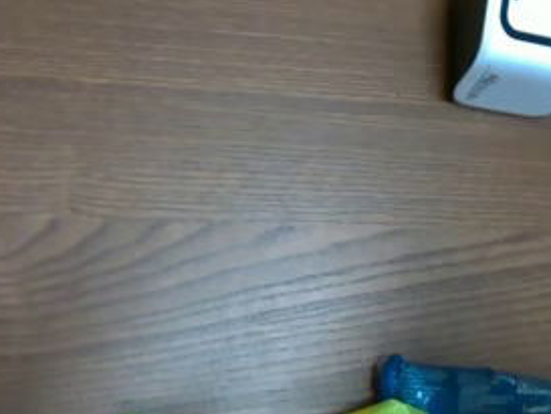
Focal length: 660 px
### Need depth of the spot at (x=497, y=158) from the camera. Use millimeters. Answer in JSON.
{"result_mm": 487}

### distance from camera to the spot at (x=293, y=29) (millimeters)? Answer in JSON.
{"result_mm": 480}

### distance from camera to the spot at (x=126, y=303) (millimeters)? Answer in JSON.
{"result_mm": 406}

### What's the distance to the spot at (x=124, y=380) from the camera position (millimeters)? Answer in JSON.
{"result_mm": 394}

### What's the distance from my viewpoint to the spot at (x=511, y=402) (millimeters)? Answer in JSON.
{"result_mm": 403}

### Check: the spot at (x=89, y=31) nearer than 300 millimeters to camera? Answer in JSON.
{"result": false}

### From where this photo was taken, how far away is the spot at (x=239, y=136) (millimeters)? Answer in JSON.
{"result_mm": 451}

